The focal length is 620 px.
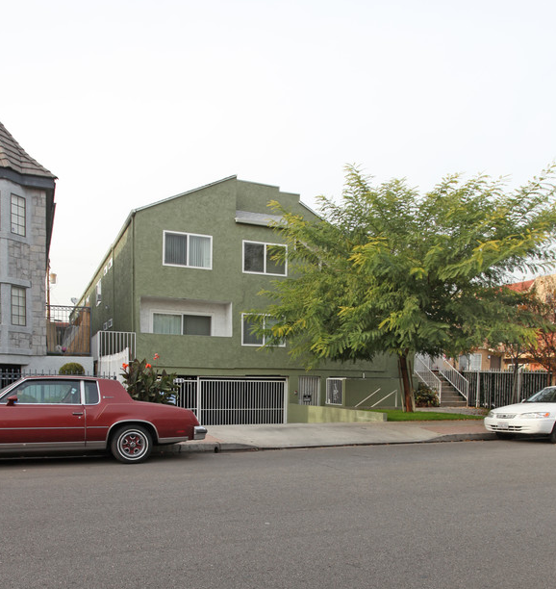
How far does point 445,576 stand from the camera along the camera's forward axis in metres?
4.75

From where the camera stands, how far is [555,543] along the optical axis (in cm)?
575

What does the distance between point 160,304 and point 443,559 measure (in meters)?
18.1

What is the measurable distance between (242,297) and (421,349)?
7.11 metres

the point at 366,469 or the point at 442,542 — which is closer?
the point at 442,542

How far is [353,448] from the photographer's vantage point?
1325cm

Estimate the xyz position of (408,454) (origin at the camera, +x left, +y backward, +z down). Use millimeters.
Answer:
(-2518, -11957, 3097)

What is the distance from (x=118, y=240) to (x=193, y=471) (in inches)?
661

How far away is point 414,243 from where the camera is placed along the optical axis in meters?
17.2

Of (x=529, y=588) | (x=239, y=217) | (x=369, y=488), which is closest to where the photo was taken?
(x=529, y=588)

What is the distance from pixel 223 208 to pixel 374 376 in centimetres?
907

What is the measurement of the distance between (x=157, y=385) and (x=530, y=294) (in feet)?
38.0

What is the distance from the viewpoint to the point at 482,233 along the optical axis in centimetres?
1699

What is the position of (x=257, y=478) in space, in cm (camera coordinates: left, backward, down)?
(30, -890, 267)

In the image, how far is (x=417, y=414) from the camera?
18.9 metres

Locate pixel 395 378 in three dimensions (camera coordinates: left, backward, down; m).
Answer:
(-4.76, -25.01, 3.41)

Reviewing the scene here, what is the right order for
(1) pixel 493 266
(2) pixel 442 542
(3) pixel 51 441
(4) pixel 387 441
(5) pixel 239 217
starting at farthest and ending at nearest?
1. (5) pixel 239 217
2. (1) pixel 493 266
3. (4) pixel 387 441
4. (3) pixel 51 441
5. (2) pixel 442 542

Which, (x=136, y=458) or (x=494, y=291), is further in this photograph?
(x=494, y=291)

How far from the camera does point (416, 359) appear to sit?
25760mm

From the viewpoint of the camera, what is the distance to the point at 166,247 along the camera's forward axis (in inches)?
861

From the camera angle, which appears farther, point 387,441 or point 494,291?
point 494,291

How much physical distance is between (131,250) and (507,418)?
13.4m

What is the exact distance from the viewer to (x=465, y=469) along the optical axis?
1002 centimetres
